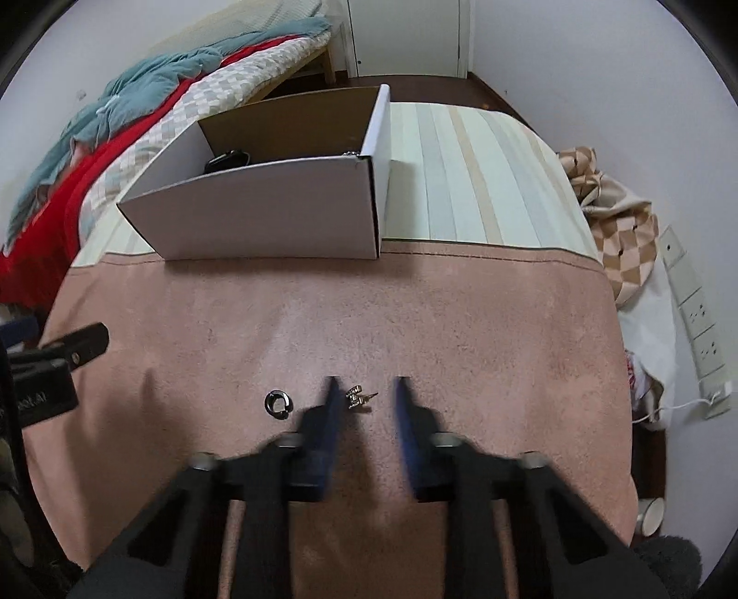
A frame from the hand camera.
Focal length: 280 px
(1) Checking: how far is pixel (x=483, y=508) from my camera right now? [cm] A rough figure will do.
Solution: around 5 centimetres
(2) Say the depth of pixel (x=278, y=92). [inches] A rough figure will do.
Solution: around 62 inches
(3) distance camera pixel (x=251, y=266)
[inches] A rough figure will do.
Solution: around 7 inches
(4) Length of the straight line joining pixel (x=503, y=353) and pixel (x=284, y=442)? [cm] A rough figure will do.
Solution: around 11 centimetres
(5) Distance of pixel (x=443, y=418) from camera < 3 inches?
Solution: no
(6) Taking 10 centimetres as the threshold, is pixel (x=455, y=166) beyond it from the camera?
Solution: yes
